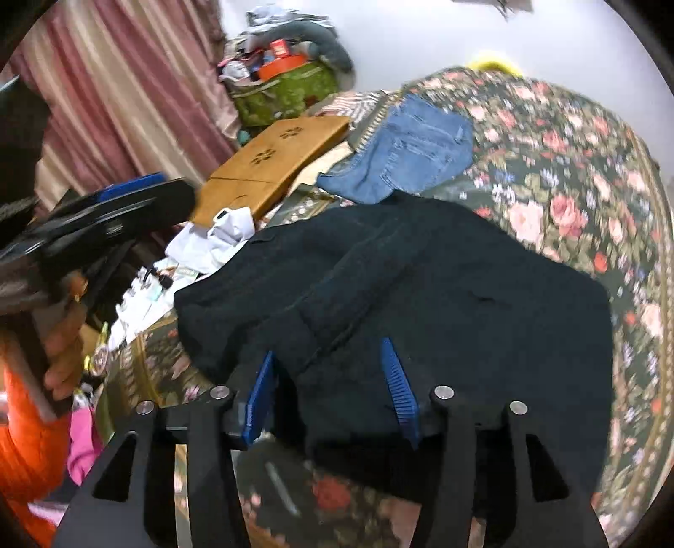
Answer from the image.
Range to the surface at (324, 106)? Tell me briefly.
I'd say 85.0 centimeters.

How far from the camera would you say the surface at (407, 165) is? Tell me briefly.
Roughly 42.7 centimeters.

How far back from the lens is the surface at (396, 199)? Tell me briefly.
25.4 centimeters from the camera.

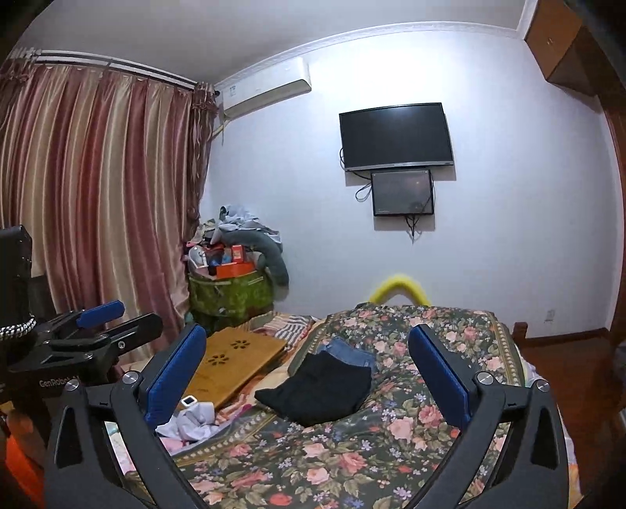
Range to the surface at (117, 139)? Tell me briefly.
I'd say 115.2 centimeters.

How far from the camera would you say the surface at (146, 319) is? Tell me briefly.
Roughly 13.4 centimeters.

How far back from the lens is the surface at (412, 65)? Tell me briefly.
117.1 centimeters from the camera.

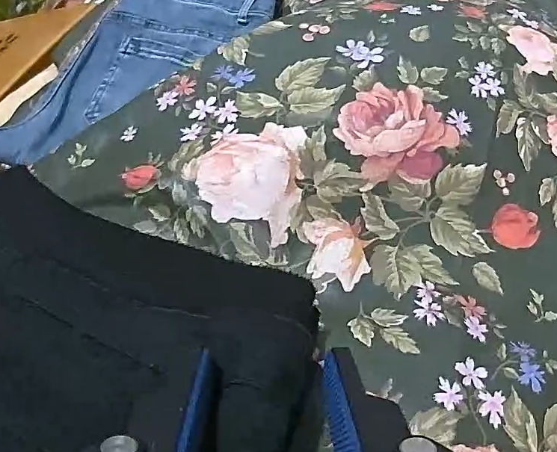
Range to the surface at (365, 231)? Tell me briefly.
I'd say 21.0 centimeters.

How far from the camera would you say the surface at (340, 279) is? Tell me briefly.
Roughly 19.5 centimeters.

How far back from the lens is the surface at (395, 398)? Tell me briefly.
14.3 centimeters from the camera.

